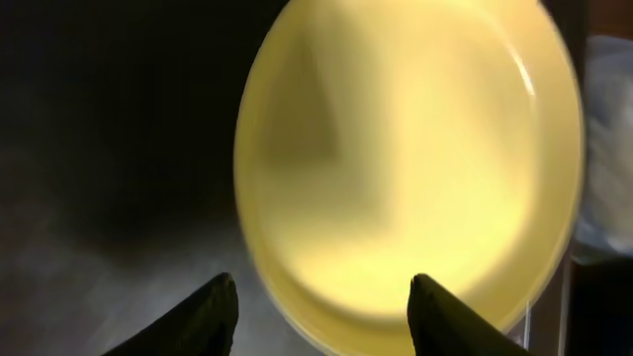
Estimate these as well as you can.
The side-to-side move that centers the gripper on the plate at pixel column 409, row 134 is 4.5 cm right.
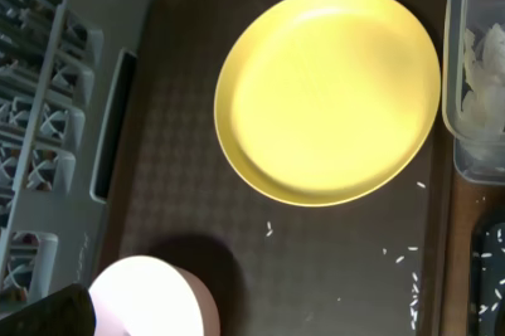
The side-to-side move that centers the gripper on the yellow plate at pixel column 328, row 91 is 3.0 cm right.
